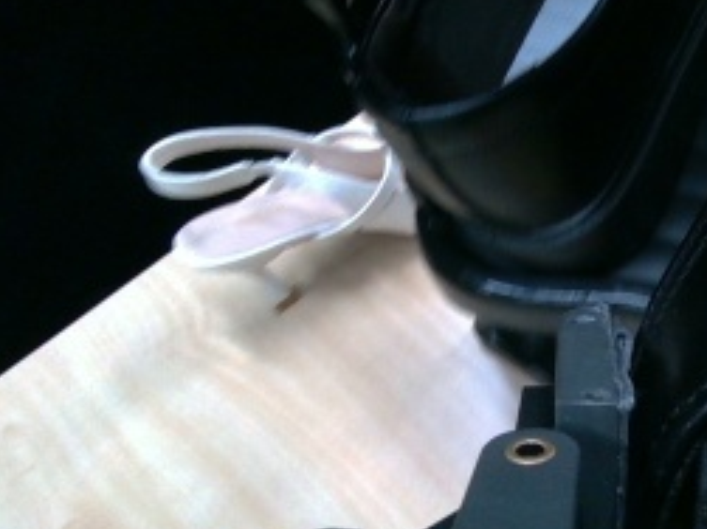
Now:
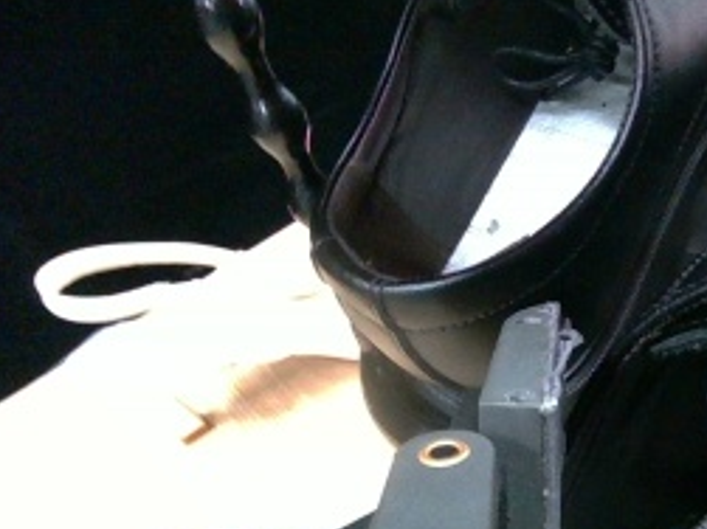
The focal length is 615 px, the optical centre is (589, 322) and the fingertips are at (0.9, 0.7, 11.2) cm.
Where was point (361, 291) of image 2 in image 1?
[398, 122]
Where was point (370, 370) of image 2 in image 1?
[424, 227]
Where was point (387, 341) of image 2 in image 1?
[425, 174]
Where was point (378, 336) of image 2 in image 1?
[419, 171]
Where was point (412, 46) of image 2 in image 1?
out of view
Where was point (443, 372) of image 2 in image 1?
[473, 198]
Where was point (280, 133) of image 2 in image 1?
out of view
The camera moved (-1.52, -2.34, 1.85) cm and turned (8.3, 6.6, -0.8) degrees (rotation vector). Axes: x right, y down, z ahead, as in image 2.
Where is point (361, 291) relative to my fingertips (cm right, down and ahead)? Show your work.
In image 1: (398, 122)
Lens distortion: small
Without the rotation = (398, 122) rotated by (-8.3, -6.6, 0.8) degrees = (328, 207)
Shift in y = 207 - 291 = -84 px
Pixels from centre = 207 - 322 = -115 px
Depth = (focal length * move down - pixels from centre * move ahead) / shift = (615 * (-2.34) - (-115) * 1.85) / (-84) = (-1439.1 - (-212.75)) / (-84) = -1226.35 / (-84) = 14.6 cm
Right of the camera = (x - centre x) * depth / focal length = (361 - 589) * 14.6 / 615 = -5.4 cm
Down from the camera = (y - centre y) * depth / focal length = (291 - 322) * 14.6 / 615 = -0.7 cm
From the fingertips = (right, down, depth) - fingertips = (-5.4, -0.7, 14.6) - (0.9, 0.7, 11.2) = (-6.3, -1.4, 3.4) cm
Between the fingers? no
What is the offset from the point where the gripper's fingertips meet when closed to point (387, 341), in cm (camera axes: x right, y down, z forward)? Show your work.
In image 1: (425, 174)
Lens distortion: small
Without the rotation = (425, 174) rotated by (-8.3, -6.6, 0.8) degrees = (353, 259)
Shift in y = 259 - 341 = -82 px
Pixels from centre = 259 - 322 = -63 px
Depth = (focal length * move down - pixels from centre * move ahead) / shift = (615 * (-2.34) - (-63) * 1.85) / (-82) = (-1439.1 - (-116.55)) / (-82) = -1322.55 / (-82) = 16.1 cm
Right of the camera = (x - centre x) * depth / focal length = (387 - 589) * 16.1 / 615 = -5.3 cm
Down from the camera = (y - centre y) * depth / focal length = (341 - 322) * 16.1 / 615 = 0.5 cm
From the fingertips = (right, down, depth) - fingertips = (-5.3, 0.5, 16.1) - (0.9, 0.7, 11.2) = (-6.2, -0.2, 4.9) cm
Between the fingers? no
